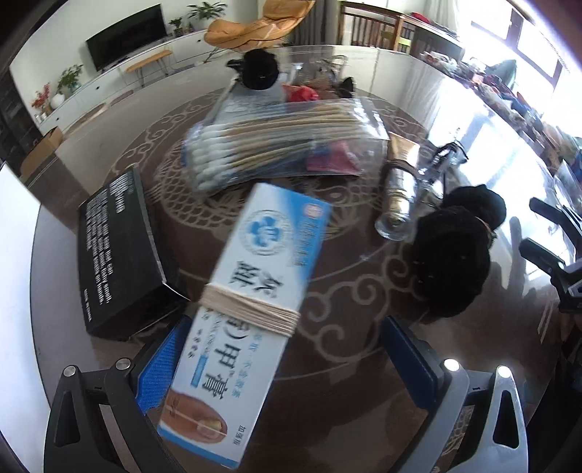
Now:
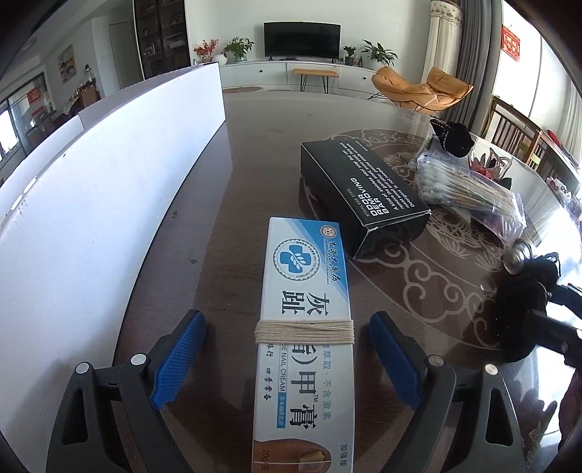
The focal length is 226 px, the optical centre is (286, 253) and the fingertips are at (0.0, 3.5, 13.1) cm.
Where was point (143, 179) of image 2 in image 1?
out of view
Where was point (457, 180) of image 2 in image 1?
[244, 137]
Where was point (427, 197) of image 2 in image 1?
[201, 191]
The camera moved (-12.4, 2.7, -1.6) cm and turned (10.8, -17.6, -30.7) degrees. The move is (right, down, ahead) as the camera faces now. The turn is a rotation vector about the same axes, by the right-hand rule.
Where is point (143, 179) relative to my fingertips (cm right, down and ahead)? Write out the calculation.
Same point in image 1: out of view, so can't triangulate
Depth ≈ 13.8 cm
Right of the camera ≈ -10.7 cm
Down from the camera ≈ -5.5 cm
Offset = (right, down, depth) − fingertips = (-10.7, -5.5, 13.8) − (0.0, 3.5, 13.1) = (-10.7, -9.0, 0.7) cm
Is that point where the fingertips would close? no
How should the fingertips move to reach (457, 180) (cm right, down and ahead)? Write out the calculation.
Same point in image 1: (244, 137)
Lens distortion: too large to triangulate
Depth ≈ 16.8 cm
Right of the camera ≈ 17.0 cm
Down from the camera ≈ -7.2 cm
Offset = (right, down, depth) − fingertips = (17.0, -7.2, 16.8) − (0.0, 3.5, 13.1) = (17.0, -10.7, 3.7) cm
Is that point where the fingertips would close? no
